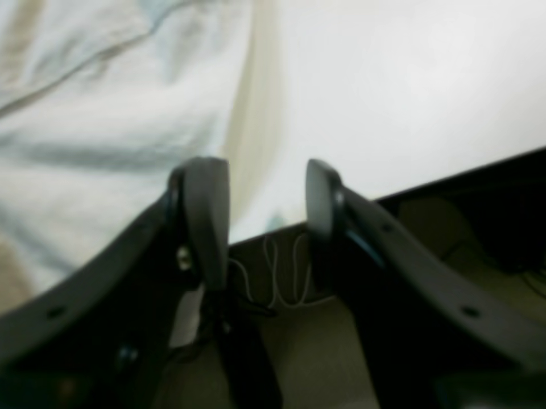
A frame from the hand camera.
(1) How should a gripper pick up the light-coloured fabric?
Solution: Pinch a fold or an edge of it gently between the fingers and lift slowly so it doesn't snag.
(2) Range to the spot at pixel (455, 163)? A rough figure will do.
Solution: 13 cm
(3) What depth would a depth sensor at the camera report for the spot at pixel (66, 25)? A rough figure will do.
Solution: 15 cm
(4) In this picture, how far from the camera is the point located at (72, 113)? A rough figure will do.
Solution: 15 cm
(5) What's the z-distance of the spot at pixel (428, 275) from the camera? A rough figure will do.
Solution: 6 cm
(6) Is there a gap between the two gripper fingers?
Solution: Yes, the two fingers are apart.
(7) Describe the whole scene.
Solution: Two dark gripper fingers reach in from the bottom of a blurry view, over the edge of a white surface. A pale, rumpled piece of cloth lies on the left side of the surface. Below the edge, the area is dark, with some thin cables or cords visible.
